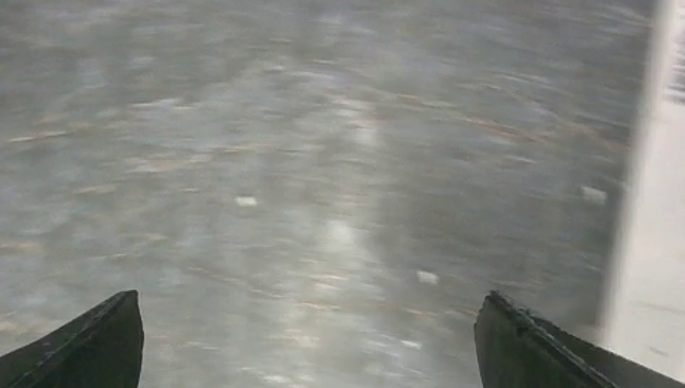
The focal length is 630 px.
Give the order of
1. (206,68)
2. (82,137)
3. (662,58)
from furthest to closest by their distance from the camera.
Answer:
(82,137) > (206,68) > (662,58)

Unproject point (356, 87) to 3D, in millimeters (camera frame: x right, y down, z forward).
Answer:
(5, -36, 214)

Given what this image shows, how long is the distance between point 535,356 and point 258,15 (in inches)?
6.33

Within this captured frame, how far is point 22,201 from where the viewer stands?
0.271 metres

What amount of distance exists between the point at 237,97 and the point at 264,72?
0.55 inches

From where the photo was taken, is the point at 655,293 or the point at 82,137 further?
the point at 82,137

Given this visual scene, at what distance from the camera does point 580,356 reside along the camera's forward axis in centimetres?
10.0

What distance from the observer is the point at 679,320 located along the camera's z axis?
0.164 m

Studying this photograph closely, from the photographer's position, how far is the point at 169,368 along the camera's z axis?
0.817 ft

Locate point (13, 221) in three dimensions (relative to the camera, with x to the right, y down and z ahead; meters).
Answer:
(-0.149, 0.012, 0.274)

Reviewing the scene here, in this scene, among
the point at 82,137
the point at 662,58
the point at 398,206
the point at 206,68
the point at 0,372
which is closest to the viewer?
the point at 0,372

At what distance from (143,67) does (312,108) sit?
74mm

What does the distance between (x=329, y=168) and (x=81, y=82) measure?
4.53 inches

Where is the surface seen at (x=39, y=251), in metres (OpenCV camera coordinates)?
(-0.135, 0.026, 0.270)

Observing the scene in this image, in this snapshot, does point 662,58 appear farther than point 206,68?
No

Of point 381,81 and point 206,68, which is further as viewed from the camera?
point 206,68

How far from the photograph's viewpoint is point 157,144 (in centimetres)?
24.3

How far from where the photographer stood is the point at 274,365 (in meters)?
0.232

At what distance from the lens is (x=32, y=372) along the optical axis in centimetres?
9.0

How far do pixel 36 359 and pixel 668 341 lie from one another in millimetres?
152

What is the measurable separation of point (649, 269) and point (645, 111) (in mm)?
47

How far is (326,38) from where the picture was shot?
0.216 m

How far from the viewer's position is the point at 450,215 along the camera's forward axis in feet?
0.672
